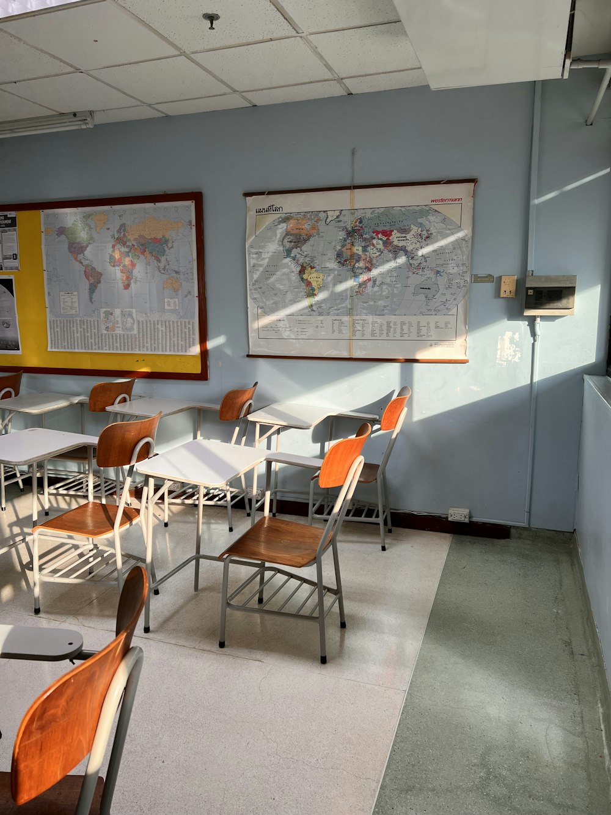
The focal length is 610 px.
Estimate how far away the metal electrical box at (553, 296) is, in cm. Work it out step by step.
Edge pixels: (524, 295), (575, 295)
Actual span ≈ 29.2 cm
Span in pixels = 575 − 524 = 51 px
Distance from the camera = focal length × actual span / span in pixels = 610 × 29.2 / 51 = 349.3 cm
